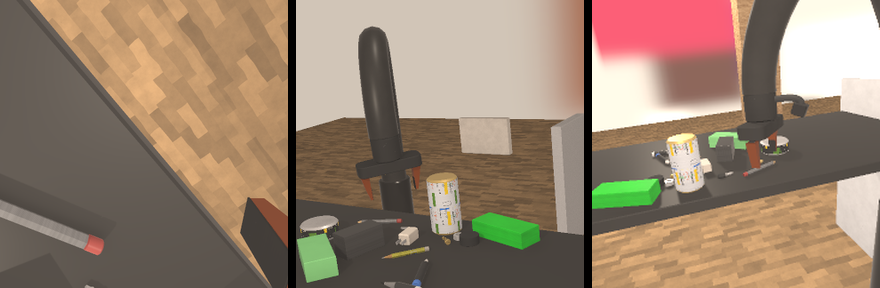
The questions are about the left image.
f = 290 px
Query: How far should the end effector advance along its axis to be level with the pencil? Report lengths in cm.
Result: About 4.1 centimeters, forward only.
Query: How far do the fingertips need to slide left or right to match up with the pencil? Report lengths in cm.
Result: My estimate is 5.1 centimeters left.
